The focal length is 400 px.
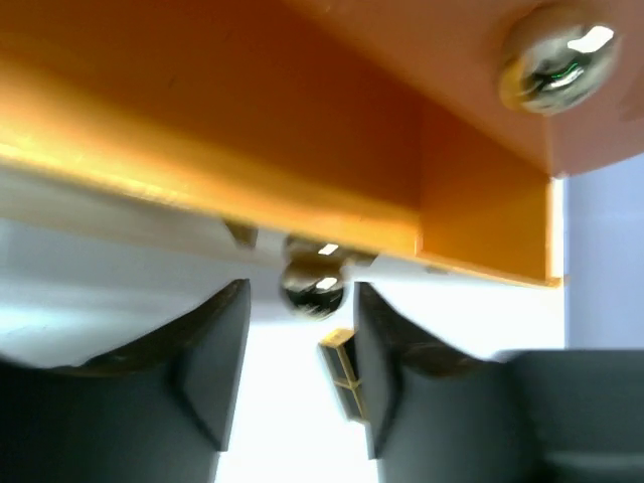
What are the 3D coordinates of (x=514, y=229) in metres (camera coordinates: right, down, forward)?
(0.095, -0.007, 0.186)

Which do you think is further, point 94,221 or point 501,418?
point 94,221

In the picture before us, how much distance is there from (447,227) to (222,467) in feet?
0.675

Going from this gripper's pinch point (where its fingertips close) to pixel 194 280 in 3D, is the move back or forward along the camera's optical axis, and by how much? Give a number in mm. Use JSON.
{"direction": "forward", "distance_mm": 100}

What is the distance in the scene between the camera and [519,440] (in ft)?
0.119

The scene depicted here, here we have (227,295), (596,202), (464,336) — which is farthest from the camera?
(596,202)

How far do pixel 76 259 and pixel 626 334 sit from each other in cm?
72.8

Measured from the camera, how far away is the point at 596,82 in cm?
8.7

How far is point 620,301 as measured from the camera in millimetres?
606

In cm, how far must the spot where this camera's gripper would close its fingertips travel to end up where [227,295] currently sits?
3.4

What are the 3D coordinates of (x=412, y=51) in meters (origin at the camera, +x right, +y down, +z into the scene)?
(0.025, -0.049, 0.100)

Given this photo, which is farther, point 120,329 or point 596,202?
point 596,202

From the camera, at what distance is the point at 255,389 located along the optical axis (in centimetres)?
27.2

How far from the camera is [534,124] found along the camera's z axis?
13.1 centimetres

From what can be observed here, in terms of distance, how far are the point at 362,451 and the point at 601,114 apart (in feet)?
1.000

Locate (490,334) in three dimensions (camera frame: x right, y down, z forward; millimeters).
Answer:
(211, 107, 471)

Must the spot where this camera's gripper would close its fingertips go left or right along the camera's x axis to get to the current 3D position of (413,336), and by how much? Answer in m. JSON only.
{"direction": "right", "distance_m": 0.028}

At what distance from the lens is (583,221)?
65.6cm

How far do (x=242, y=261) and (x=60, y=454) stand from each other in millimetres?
223

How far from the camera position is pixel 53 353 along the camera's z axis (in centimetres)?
20.1

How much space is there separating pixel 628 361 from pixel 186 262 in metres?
0.238

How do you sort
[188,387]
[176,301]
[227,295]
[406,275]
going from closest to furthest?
[188,387] → [227,295] → [176,301] → [406,275]

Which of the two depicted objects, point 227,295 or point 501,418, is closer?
point 501,418

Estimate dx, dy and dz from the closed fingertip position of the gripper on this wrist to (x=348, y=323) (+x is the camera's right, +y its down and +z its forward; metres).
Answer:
(0.034, 0.048, 0.179)

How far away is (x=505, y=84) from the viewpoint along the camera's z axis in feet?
0.313

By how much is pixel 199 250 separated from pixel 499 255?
17.4 centimetres

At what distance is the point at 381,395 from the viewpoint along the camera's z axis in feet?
0.295
